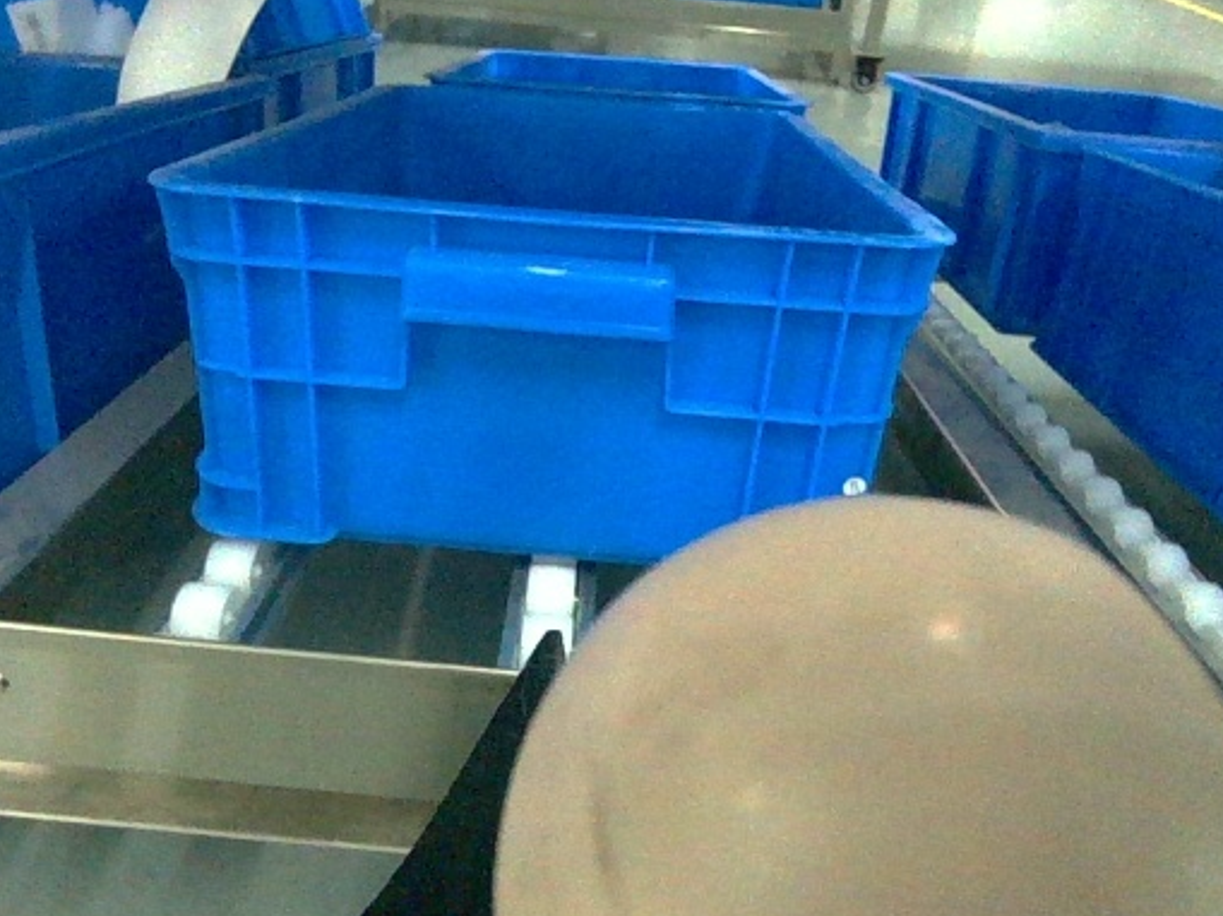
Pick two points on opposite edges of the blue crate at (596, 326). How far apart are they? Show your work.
True span ≈ 29.0 cm
Edges: (191, 303), (903, 344)
Span in the image = √((903 − 191)² + (344 − 303)²) = 713 px
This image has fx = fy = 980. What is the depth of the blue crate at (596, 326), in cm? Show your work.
Distance from the camera = focal length × true span / span in the image = 980 × 29.0 / 713 = 39.9 cm
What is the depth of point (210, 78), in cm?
69.1
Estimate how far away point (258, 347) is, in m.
0.404
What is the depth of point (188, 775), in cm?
37.4
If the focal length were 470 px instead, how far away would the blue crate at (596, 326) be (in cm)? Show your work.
Distance from the camera = focal length × true span / span in the image = 470 × 29.0 / 713 = 19.1 cm
